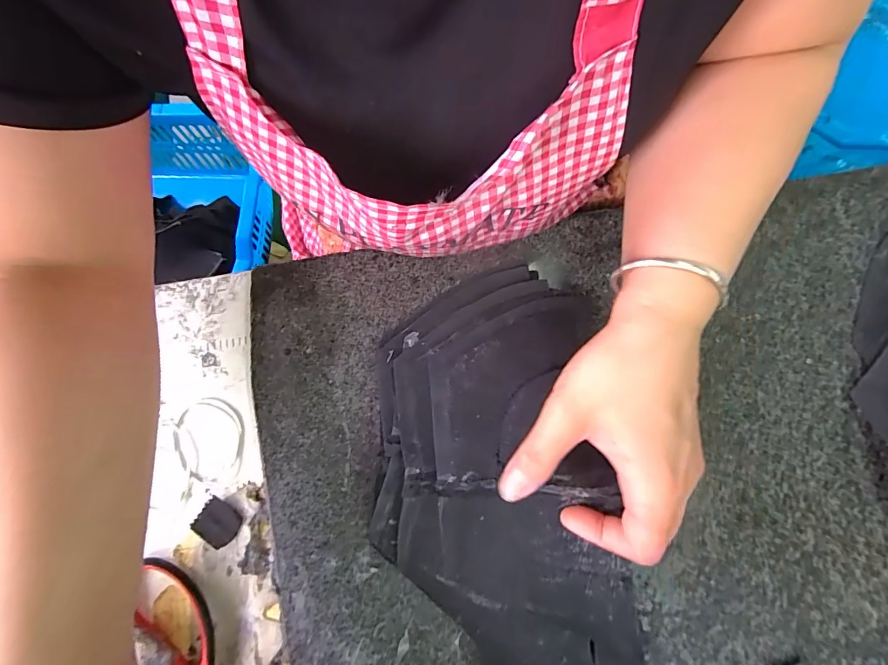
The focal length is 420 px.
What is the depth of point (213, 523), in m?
0.31
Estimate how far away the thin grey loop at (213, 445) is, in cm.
32.3
